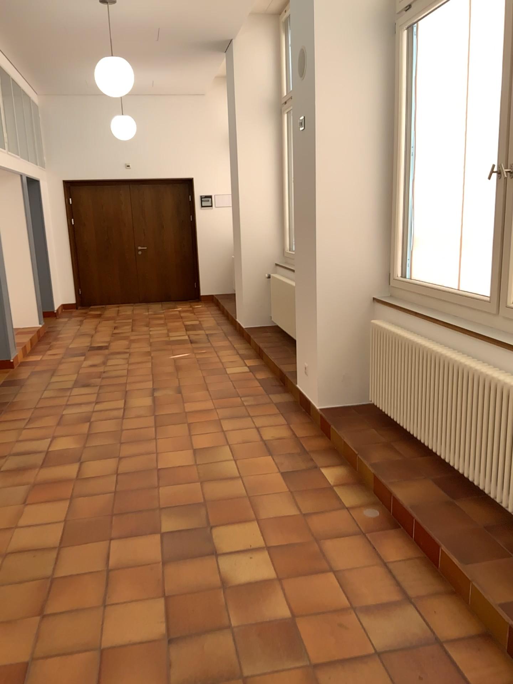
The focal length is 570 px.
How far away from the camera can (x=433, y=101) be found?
398 cm

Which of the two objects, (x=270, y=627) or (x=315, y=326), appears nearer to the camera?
(x=270, y=627)

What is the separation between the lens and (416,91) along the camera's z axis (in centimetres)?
396

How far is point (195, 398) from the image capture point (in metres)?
4.97

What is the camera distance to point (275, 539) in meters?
2.79

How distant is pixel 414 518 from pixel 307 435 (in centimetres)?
141

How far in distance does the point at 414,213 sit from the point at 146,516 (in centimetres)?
278

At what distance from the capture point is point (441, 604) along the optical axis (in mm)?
2318

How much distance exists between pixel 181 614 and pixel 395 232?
2.91m

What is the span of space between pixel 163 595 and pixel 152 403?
255cm

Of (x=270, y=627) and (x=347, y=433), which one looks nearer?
(x=270, y=627)

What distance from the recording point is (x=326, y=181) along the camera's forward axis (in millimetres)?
4012

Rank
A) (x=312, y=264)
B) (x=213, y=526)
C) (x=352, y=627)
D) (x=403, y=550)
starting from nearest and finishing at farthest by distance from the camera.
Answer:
(x=352, y=627)
(x=403, y=550)
(x=213, y=526)
(x=312, y=264)

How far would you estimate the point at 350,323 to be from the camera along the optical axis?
4.22 m

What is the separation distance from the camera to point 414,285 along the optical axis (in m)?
3.88

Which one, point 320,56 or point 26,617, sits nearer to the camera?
point 26,617

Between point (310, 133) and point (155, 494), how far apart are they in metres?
2.66

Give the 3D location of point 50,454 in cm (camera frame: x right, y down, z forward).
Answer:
(-139, 81, 387)

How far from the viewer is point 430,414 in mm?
3262

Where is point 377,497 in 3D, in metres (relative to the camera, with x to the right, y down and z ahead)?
(0.67, 0.90, 3.14)

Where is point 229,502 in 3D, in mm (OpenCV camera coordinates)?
(-142, 933, 3166)

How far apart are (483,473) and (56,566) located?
2.06 metres

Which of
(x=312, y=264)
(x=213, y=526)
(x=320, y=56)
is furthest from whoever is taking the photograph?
(x=312, y=264)
